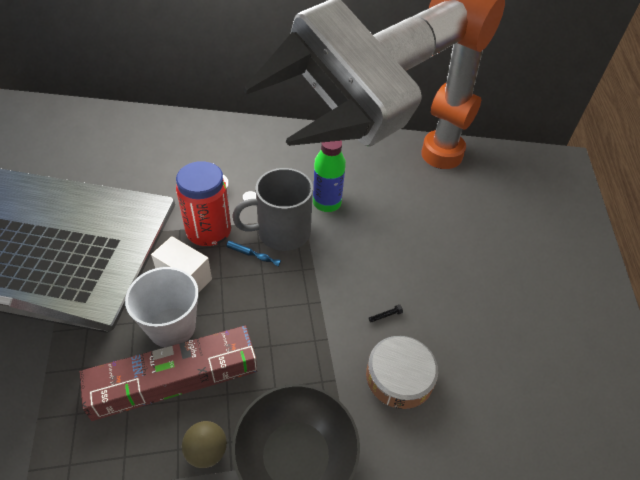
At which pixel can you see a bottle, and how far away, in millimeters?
[329, 177], 799 millimeters

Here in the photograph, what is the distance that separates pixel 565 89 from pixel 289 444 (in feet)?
2.672

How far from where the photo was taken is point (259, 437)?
0.614m

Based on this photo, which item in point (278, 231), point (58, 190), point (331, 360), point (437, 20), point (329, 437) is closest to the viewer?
point (437, 20)

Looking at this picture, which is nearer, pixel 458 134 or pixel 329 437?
pixel 329 437

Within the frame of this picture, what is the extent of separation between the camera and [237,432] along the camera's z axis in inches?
23.20

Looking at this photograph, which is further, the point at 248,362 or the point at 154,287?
the point at 154,287

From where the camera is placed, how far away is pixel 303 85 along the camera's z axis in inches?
41.73

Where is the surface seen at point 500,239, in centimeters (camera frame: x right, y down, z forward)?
(28.0, -0.1, 83.7)

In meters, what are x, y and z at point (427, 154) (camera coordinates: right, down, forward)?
(0.185, -0.147, 0.927)

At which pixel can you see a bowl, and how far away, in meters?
(296, 437), 0.622 meters

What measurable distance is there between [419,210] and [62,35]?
754 millimetres

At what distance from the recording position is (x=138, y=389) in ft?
2.018

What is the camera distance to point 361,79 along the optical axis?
0.452 m

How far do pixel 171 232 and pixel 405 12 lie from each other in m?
0.543

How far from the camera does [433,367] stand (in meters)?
0.653

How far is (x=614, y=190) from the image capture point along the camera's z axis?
2.234 metres

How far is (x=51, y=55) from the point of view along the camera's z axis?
3.498ft

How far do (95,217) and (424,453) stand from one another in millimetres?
570
